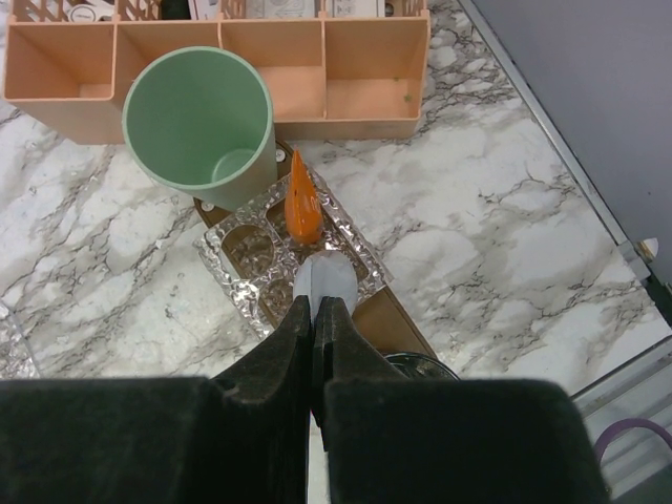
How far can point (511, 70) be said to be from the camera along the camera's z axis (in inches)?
16.44

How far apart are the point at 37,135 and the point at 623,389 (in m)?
0.602

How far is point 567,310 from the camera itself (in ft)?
1.250

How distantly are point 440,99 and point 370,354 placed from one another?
0.369 meters

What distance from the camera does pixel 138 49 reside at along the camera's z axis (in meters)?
0.340

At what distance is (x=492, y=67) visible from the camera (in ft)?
1.336

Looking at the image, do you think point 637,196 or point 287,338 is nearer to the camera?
point 287,338

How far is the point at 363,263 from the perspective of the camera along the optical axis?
0.895 ft

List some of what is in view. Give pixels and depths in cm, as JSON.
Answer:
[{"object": "tray", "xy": [397, 323], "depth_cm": 35.1}, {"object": "orange tube", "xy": [302, 205], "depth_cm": 21.7}, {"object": "white tube", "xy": [323, 281], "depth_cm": 14.8}, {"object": "mint cup", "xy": [200, 126], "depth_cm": 30.8}]

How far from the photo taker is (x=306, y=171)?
215mm

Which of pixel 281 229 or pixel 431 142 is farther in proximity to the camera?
pixel 431 142

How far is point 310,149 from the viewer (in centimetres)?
39.5

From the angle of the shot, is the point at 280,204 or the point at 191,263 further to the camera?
the point at 191,263

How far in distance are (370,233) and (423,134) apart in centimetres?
11.0

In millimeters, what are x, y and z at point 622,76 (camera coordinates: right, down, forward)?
(242, -151, 347)

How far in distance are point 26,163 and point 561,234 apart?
515 millimetres

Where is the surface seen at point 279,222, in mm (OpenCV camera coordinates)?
(-39, -21, 278)

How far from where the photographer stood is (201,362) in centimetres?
37.2
